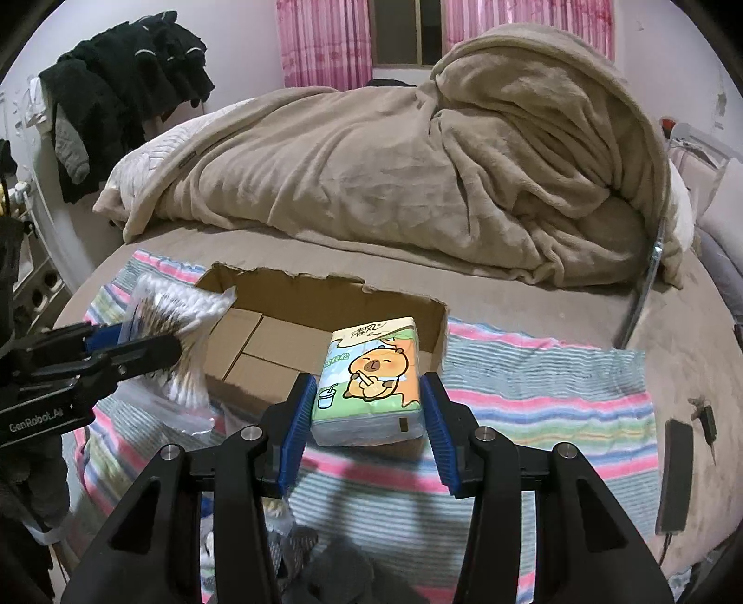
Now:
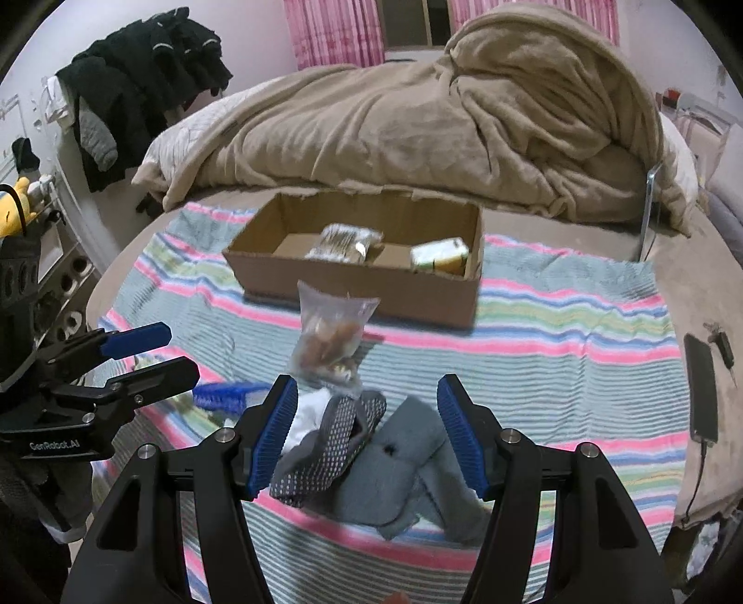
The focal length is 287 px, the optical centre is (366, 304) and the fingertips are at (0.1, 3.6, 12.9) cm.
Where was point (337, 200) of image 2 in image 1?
[277, 279]
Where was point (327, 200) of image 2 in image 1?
[266, 278]
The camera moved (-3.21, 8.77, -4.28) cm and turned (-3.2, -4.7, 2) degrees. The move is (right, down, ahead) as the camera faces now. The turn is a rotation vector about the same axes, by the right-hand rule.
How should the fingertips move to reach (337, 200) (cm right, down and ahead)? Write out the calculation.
Match in image 1: (277, 279)
Lens distortion: too large to triangulate
Estimated depth: about 32.6 cm
Right of the camera: about -3.5 cm
Down from the camera: about -12.6 cm
From the fingertips = (right, down, depth) - fingertips = (-3.5, -12.6, 32.6) - (0.1, 3.6, 12.9) = (-3.6, -16.2, 19.7) cm
Between the fingers? no
